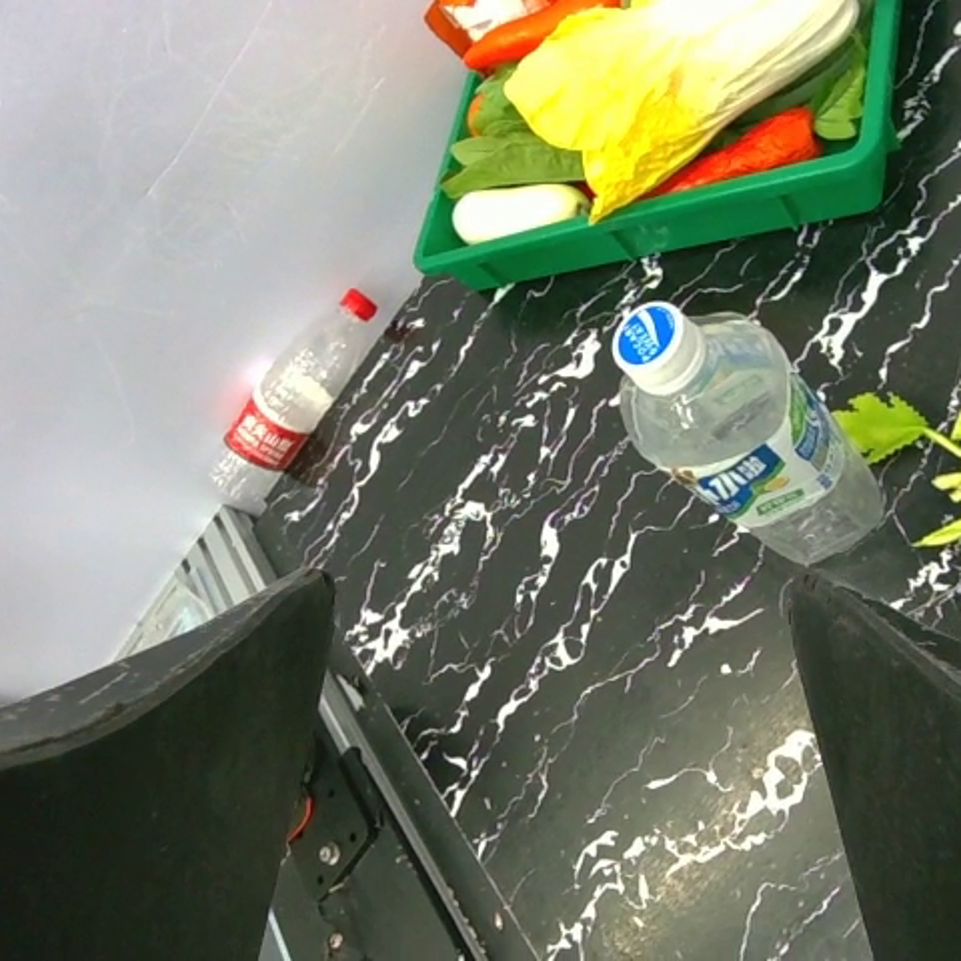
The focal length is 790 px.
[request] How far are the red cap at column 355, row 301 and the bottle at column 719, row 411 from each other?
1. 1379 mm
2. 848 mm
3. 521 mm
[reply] 3
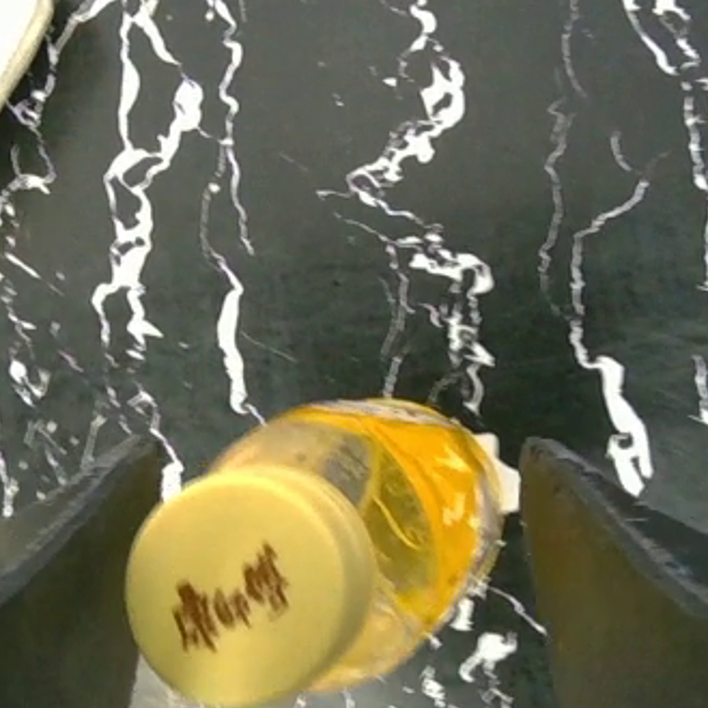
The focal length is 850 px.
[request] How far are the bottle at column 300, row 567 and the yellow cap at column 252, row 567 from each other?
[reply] 6 mm
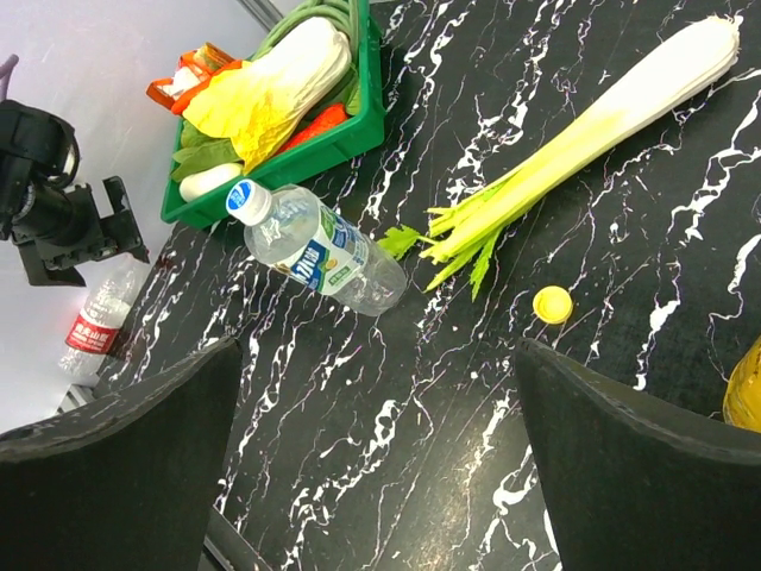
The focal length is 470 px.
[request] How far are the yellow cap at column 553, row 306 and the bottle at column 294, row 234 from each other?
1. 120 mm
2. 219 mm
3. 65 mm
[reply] 2
